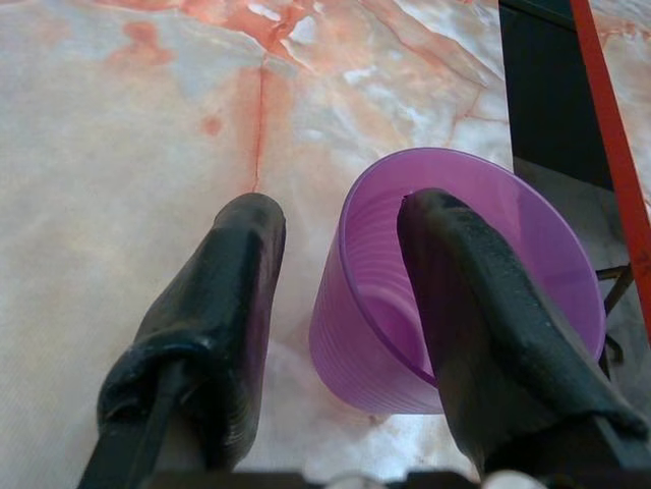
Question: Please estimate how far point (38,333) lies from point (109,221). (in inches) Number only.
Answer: 2.1

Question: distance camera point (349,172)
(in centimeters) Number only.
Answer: 23.3

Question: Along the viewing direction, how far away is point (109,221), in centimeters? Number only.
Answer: 18.3

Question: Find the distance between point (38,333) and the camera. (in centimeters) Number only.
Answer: 15.1

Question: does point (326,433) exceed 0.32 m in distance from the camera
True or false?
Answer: false

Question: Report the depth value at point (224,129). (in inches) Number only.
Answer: 8.9

